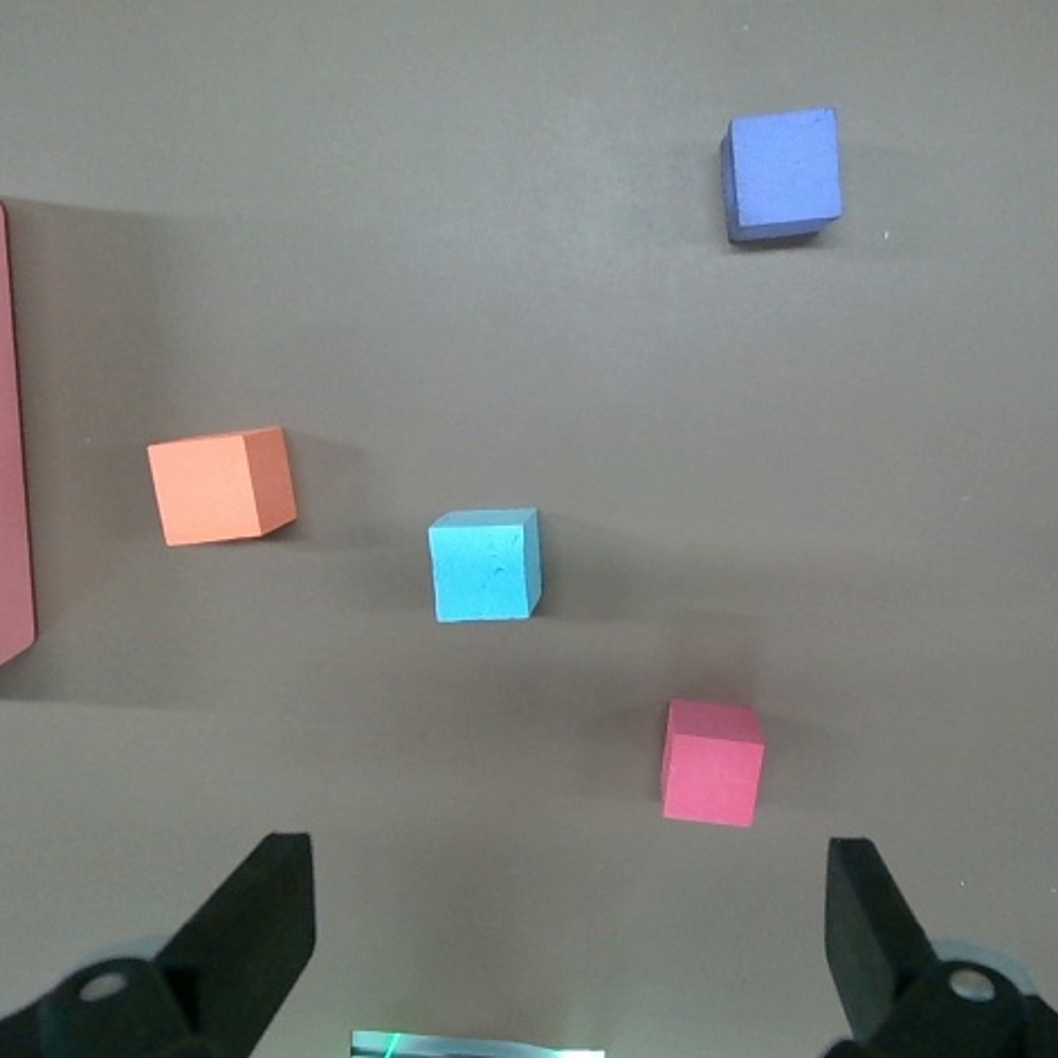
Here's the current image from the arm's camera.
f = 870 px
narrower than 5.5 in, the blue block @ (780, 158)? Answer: Yes.
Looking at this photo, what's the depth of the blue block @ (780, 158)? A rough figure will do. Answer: 0.49 m.
